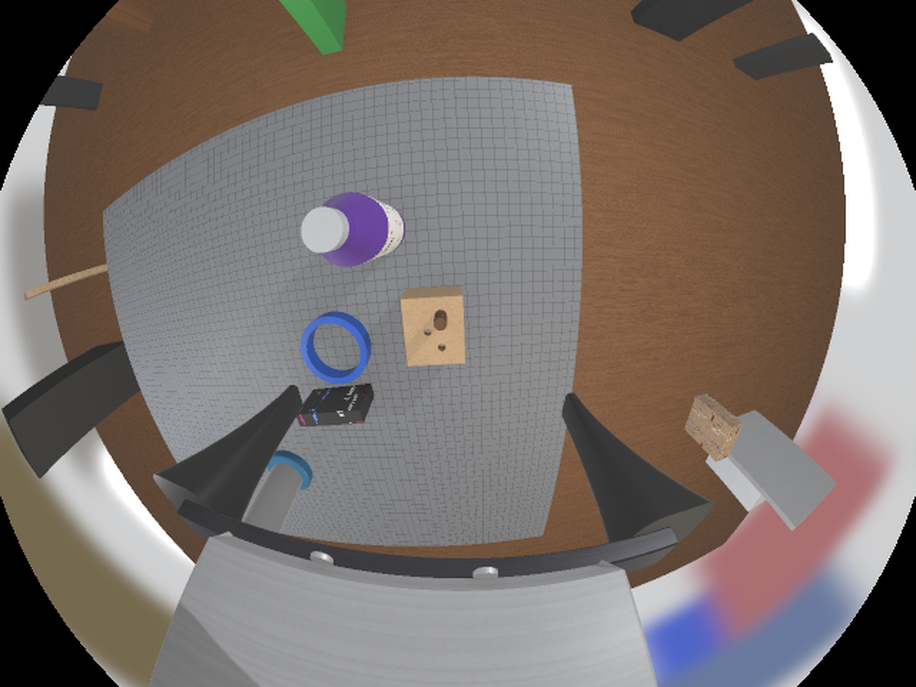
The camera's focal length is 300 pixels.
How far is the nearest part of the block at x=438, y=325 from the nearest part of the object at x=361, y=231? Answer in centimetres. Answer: 4.9
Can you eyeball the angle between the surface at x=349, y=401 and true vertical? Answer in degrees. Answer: 0
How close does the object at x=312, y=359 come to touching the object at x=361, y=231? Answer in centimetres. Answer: 8.4
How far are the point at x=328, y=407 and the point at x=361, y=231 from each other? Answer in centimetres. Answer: 24.7
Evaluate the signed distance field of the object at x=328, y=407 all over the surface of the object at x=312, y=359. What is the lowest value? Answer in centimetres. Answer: 1.5
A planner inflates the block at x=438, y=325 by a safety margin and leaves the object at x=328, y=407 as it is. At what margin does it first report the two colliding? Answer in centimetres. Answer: 8.3
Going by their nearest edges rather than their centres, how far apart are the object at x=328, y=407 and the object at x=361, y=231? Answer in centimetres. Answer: 17.6
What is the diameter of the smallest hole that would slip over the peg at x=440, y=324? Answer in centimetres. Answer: 1.3
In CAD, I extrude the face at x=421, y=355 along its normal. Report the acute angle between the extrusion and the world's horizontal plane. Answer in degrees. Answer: 90
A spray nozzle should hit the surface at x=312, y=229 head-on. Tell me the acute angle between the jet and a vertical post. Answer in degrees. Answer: 0
